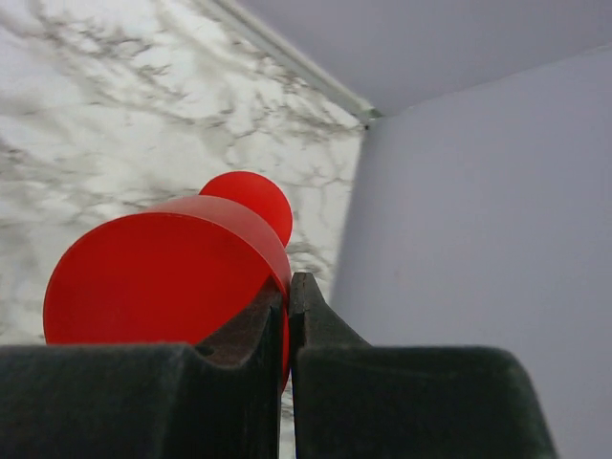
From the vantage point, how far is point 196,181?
0.404m

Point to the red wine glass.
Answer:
(163,277)

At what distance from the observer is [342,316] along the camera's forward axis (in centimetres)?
54.2

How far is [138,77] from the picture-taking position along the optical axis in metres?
0.367

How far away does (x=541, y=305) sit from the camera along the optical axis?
0.366m

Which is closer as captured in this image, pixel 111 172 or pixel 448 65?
pixel 111 172

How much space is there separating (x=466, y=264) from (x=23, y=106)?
462mm

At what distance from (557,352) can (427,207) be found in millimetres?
224

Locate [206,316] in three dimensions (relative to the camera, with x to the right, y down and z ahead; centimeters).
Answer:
(-4.4, 3.6, 16.2)

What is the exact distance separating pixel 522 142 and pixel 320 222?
10.33 inches

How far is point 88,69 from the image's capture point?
13.34 inches

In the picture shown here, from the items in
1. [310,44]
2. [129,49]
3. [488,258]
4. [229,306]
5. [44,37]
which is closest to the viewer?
[229,306]

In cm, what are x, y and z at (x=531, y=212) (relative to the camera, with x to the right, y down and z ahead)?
(24.0, -2.0, 40.0)

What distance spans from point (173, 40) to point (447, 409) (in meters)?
0.445

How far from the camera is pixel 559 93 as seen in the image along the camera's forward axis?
16.41 inches

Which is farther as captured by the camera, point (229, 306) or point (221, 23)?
point (221, 23)

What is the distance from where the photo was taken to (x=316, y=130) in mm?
516

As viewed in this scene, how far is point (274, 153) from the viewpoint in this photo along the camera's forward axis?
1.546 ft
